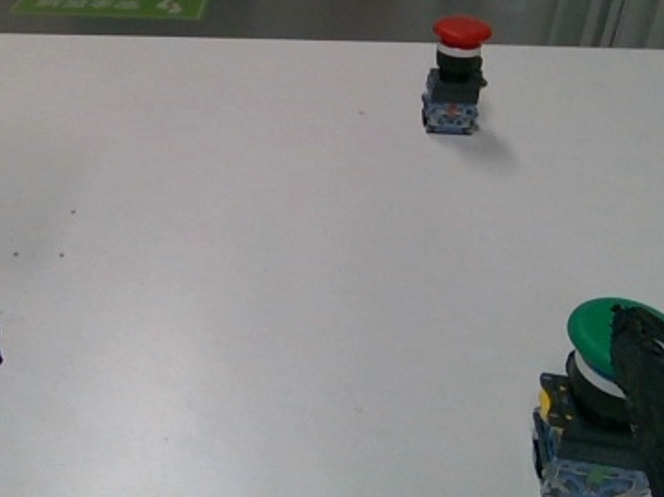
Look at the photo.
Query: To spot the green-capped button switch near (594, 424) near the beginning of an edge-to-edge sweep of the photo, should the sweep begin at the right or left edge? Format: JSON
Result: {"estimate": "right"}
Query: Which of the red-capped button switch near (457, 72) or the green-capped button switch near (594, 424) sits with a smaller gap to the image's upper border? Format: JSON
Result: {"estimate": "the red-capped button switch"}
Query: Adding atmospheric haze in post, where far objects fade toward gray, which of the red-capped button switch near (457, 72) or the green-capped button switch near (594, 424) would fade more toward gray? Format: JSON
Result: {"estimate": "the red-capped button switch"}
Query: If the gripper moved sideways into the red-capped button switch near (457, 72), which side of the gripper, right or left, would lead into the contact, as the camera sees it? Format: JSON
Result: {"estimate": "right"}
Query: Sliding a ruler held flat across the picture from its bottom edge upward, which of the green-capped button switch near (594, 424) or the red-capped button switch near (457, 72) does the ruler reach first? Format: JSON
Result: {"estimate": "the green-capped button switch"}
